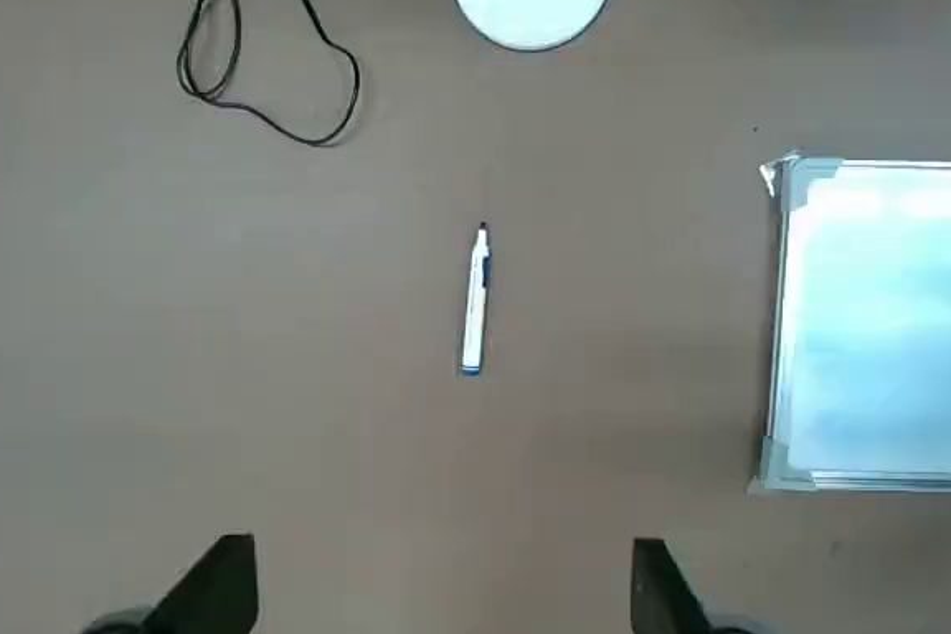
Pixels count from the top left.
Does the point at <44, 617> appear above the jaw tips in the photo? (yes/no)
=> No
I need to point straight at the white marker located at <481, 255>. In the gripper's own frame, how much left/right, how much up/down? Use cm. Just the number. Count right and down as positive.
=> (0.1, -7.2)
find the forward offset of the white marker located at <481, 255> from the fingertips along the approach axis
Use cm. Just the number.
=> 43.1
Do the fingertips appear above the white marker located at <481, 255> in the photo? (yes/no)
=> No
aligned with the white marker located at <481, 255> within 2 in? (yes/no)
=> No
